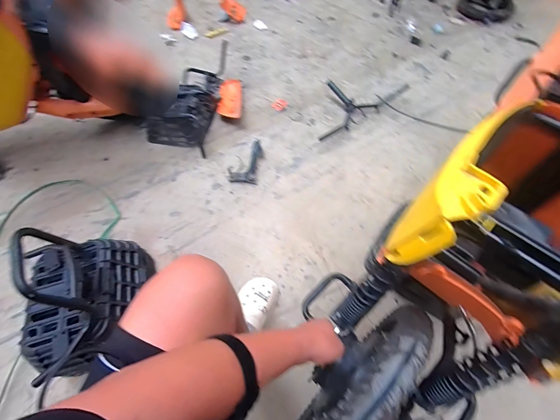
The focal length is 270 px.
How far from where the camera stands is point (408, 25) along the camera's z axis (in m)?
1.83

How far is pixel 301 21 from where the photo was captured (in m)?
1.90

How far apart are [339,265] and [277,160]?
0.52 m

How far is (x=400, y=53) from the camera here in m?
1.68

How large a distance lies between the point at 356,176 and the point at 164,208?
766mm

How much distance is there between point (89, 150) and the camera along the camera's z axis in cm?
121.6

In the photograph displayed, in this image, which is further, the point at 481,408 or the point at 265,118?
the point at 265,118

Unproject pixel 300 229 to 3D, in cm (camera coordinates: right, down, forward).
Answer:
(7.5, 7.2, 101.6)

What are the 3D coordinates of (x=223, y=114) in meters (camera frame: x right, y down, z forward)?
(-0.276, -0.465, 1.326)

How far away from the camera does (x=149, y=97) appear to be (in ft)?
4.10

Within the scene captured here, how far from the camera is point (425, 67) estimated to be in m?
1.57

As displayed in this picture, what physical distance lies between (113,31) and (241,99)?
0.57 m

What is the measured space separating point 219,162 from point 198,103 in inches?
11.82

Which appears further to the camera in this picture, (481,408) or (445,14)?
(445,14)

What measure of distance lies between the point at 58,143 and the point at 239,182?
0.91 metres

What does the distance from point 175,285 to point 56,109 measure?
117.9cm

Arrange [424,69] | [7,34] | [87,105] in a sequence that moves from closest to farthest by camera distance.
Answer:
[7,34]
[87,105]
[424,69]

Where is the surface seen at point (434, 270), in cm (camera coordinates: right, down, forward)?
(21.9, 8.7, 38.9)

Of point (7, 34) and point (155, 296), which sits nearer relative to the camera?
point (155, 296)

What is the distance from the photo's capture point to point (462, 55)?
1712mm

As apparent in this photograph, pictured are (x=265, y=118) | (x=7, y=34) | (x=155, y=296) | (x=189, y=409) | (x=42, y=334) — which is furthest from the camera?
(x=265, y=118)

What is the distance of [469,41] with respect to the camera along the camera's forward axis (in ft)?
5.80

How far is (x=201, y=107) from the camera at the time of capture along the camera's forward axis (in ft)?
4.12
